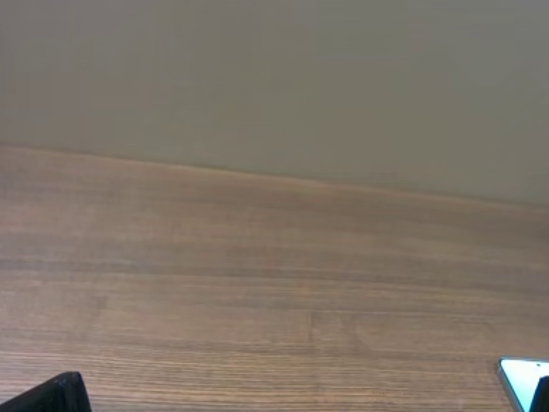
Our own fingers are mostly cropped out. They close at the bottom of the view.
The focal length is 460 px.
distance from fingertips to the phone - 12.4 inches.
